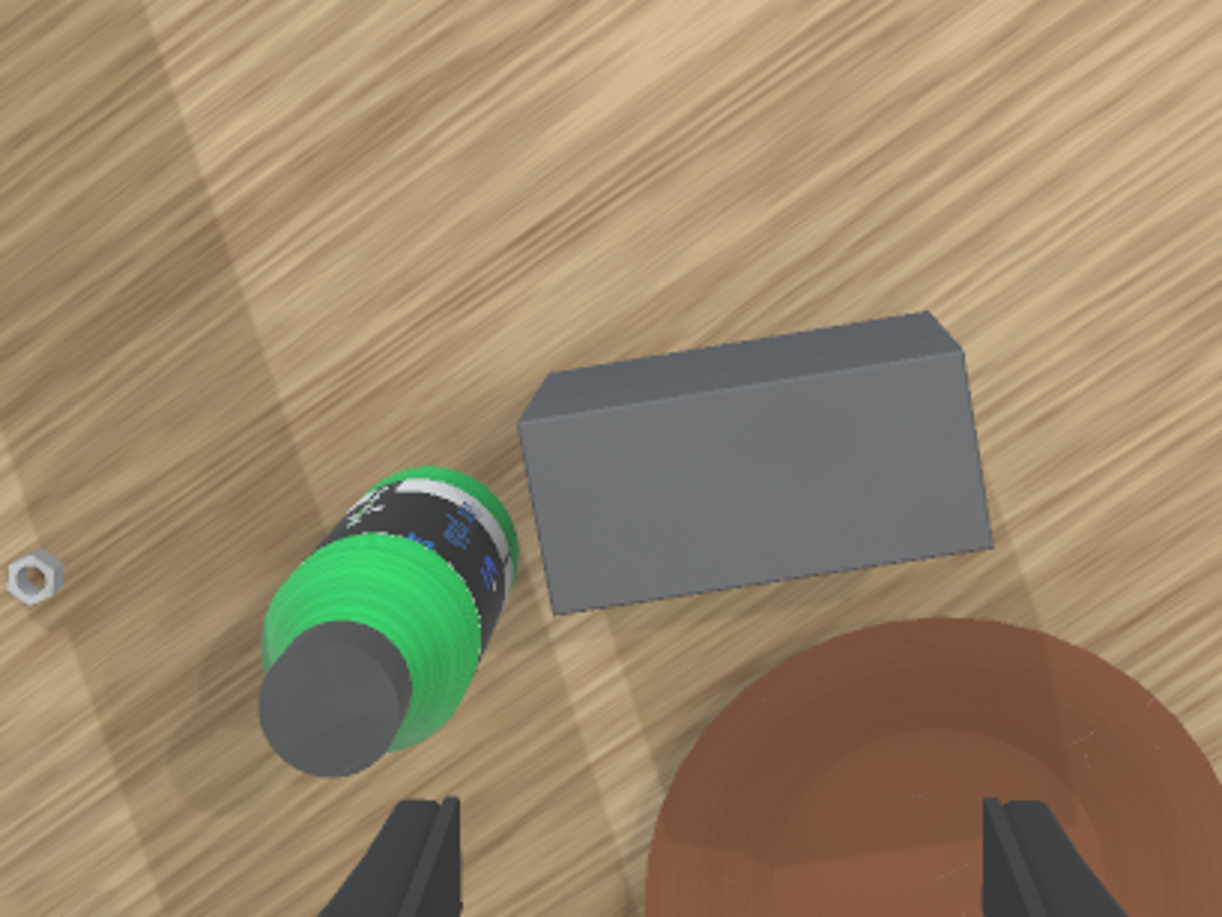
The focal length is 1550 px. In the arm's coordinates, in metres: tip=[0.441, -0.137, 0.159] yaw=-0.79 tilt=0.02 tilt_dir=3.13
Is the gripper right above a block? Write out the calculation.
Block: pixel (754, 464)
Spot straight below the gripper: (727, 450)
Gap right in the picture ≈ 0.006 m
Gap up in the picture ≈ -0.004 m
Picture right, in the arm's axes = (cos(yaw), sin(yaw)) = (cos(-0.79), sin(-0.79)) = (0.704, -0.710)
Picture up, in the arm's axes = (-sin(yaw), cos(yaw)) = (0.710, 0.704)
Move = gap right × picture right + gap up × picture up = 0.006 × (0.704, -0.710) + (-0.004) × (0.710, 0.704) = (0.001, -0.007) m
Target = tip + move = (0.441, -0.137) + (0.001, -0.007) = (0.442, -0.144) m
Distance to move = √(0.001² + (-0.007)²) = 0.007 m
Lined up (within 0.02 m)? 0.007 < 0.02, so yes
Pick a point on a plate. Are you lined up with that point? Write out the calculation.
Plate: pixel (882, 816)
Spot straight below the gripper: (727, 450)
Gap right in the picture ≈ 0.043 m
Gap up in the picture ≈ -0.120 m
Picture right, in the arm's axes = (cos(yaw), sin(yaw)) = (cos(-0.79), sin(-0.79)) = (0.704, -0.710)
Picture up, in the arm's axes = (-sin(yaw), cos(yaw)) = (0.710, 0.704)
Move = gap right × picture right + gap up × picture up = 0.043 × (0.704, -0.710) + (-0.120) × (0.710, 0.704) = (-0.055, -0.115) m
Target = tip + move = (0.441, -0.137) + (-0.055, -0.115) = (0.386, -0.252) m
Distance to move = √((-0.055)² + (-0.115)²) = 0.127 m
Lined up (within 0.02 m)? 0.127 ≥ 0.02, so no
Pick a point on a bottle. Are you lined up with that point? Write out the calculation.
Bottle: pixel (386, 622)
Spot straight below the gripper: (727, 450)
Gap right in the picture ≈ -0.074 m
Gap up in the picture ≈ -0.032 m
Picture right, in the arm's axes = (cos(yaw), sin(yaw)) = (cos(-0.79), sin(-0.79)) = (0.704, -0.710)
Picture up, in the arm's axes = (-sin(yaw), cos(yaw)) = (0.710, 0.704)
Move = gap right × picture right + gap up × picture up = -0.074 × (0.704, -0.710) + (-0.032) × (0.710, 0.704) = (-0.075, 0.030) m
Target = tip + move = (0.441, -0.137) + (-0.075, 0.030) = (0.366, -0.107) m
Distance to move = √((-0.075)² + 0.030²) = 0.081 m
Lined up (within 0.02 m)? 0.081 ≥ 0.02, so no
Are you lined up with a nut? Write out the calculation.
Nut: pixel (28, 586)
Spot straight below the gripper: (727, 450)
Gap right in the picture ≈ -0.198 m
Gap up in the picture ≈ -0.054 m
Picture right, in the arm's axes = (cos(yaw), sin(yaw)) = (cos(-0.79), sin(-0.79)) = (0.704, -0.710)
Picture up, in the arm's axes = (-sin(yaw), cos(yaw)) = (0.710, 0.704)
Move = gap right × picture right + gap up × picture up = -0.198 × (0.704, -0.710) + (-0.054) × (0.710, 0.704) = (-0.178, 0.103) m
Target = tip + move = (0.441, -0.137) + (-0.178, 0.103) = (0.263, -0.034) m
Distance to move = √((-0.178)² + 0.103²) = 0.206 m
Lined up (within 0.02 m)? 0.206 ≥ 0.02, so no
